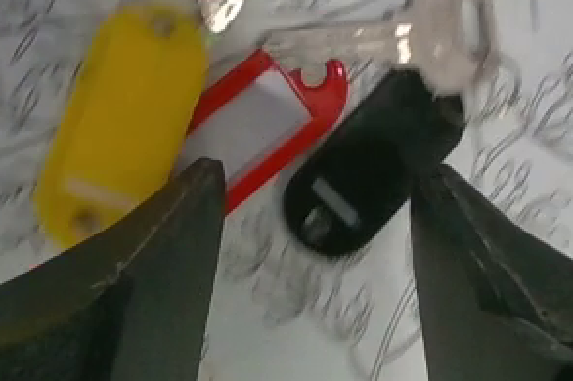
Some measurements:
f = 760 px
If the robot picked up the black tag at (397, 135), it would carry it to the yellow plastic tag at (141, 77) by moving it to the left in the frame.
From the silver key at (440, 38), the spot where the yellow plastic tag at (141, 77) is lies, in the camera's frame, 5.9 cm to the left, 0.9 cm down and 2.7 cm back.
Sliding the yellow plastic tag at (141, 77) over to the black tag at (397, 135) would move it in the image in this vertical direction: down.
